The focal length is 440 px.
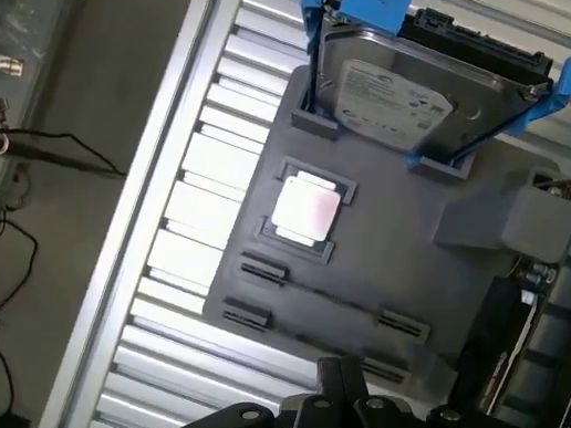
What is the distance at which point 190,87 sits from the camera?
0.346m

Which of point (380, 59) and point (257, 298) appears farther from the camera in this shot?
point (257, 298)

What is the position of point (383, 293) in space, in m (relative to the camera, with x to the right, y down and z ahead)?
(0.074, 0.060, 0.322)

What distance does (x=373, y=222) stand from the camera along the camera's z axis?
0.324m

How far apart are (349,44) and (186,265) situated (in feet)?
0.693

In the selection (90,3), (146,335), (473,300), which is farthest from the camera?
(90,3)

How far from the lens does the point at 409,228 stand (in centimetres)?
32.3

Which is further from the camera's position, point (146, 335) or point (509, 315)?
point (146, 335)

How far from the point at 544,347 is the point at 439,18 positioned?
0.886 feet

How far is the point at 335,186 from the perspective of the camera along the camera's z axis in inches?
12.48

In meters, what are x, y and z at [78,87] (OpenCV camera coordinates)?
(-0.560, -0.340, 1.217)

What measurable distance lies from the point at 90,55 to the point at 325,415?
1.329 meters

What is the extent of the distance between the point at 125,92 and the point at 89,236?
405 mm

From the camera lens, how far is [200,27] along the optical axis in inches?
13.70

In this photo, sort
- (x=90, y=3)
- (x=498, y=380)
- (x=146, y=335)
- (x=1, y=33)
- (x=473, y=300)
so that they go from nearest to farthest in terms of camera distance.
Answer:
(x=498, y=380) < (x=473, y=300) < (x=146, y=335) < (x=1, y=33) < (x=90, y=3)

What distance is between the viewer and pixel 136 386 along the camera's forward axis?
33.8 cm

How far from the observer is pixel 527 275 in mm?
258

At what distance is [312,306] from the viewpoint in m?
0.324

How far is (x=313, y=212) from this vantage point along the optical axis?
0.313 meters

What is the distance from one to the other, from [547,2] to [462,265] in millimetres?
217

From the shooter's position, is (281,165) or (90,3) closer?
(281,165)

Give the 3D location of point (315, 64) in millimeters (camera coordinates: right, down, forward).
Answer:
(17, -80, 238)

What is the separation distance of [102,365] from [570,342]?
1.173 feet
